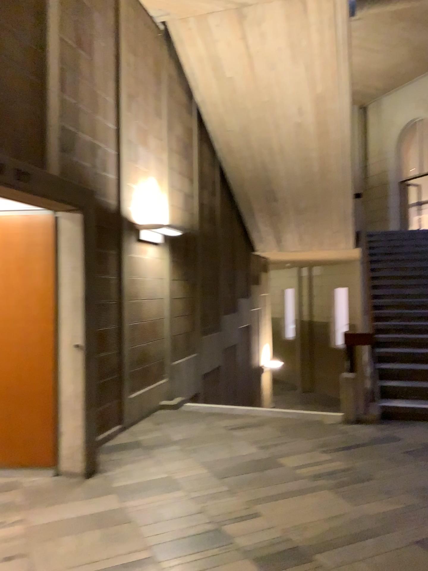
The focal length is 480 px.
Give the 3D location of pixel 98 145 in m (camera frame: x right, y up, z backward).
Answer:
(-1.15, 1.35, -4.78)

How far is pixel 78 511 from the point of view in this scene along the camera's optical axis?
310 cm

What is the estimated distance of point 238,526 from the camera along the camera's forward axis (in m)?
2.85

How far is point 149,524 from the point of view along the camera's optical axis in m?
2.90

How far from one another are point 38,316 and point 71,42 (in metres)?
2.50

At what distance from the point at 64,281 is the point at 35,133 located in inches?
46.9

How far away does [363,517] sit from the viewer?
2.96 metres

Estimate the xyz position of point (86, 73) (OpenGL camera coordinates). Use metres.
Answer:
(-1.21, 1.97, -4.57)

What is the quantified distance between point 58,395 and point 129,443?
43.9 inches

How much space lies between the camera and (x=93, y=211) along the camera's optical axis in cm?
462

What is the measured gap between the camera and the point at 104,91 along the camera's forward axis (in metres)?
4.93

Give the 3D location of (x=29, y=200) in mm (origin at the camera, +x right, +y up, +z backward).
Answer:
(-1253, 534, -3240)

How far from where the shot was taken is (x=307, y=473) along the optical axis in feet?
12.1

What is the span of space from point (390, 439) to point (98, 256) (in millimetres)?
3311

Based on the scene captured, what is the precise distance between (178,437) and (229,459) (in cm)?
82

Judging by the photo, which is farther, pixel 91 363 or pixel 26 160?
pixel 91 363

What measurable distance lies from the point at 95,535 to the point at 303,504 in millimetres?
1327

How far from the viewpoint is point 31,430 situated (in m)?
3.70

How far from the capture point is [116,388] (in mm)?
4977
